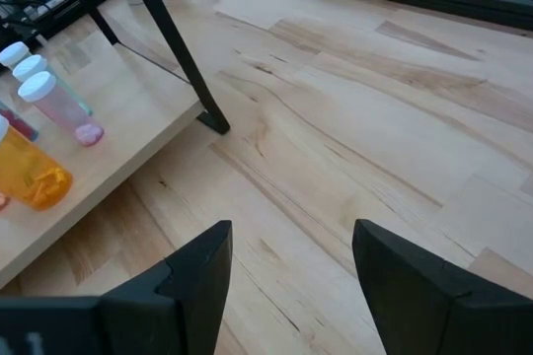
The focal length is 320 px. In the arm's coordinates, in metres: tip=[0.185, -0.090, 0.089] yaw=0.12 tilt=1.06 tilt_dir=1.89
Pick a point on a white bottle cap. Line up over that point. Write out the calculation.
White bottle cap: at (38, 87)
Where the gripper would land: (337, 314)
Error right in the picture ≈ -0.181 m
Error up in the picture ≈ 0.146 m
Picture right, in the arm's axes = (cos(yaw), sin(yaw)) = (cos(0.12), sin(0.12)) = (0.993, 0.120)
Picture up, in the arm's axes = (-sin(yaw), cos(yaw)) = (-0.120, 0.993)
Move = error right × picture right + error up × picture up = -0.181 × (0.993, 0.120) + 0.146 × (-0.120, 0.993) = (-0.197, 0.123) m
Target = tip + move = (0.185, -0.090) + (-0.197, 0.123) = (-0.012, 0.033) m
Length of the move = √((-0.197)² + 0.123²) = 0.232 m
Lined up before moving (within 0.02 m)? 0.232 ≥ 0.02, so no
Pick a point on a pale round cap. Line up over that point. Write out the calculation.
Pale round cap: at (34, 64)
Where the gripper would land: (337, 314)
Error right in the picture ≈ -0.200 m
Error up in the picture ≈ 0.179 m
Picture right, in the arm's axes = (cos(yaw), sin(yaw)) = (cos(0.12), sin(0.12)) = (0.993, 0.120)
Picture up, in the arm's axes = (-sin(yaw), cos(yaw)) = (-0.120, 0.993)
Move = error right × picture right + error up × picture up = -0.200 × (0.993, 0.120) + 0.179 × (-0.120, 0.993) = (-0.220, 0.154) m
Target = tip + move = (0.185, -0.090) + (-0.220, 0.154) = (-0.035, 0.064) m
Length of the move = √((-0.220)² + 0.154²) = 0.269 m
Lined up before moving (within 0.02 m)? 0.269 ≥ 0.02, so no
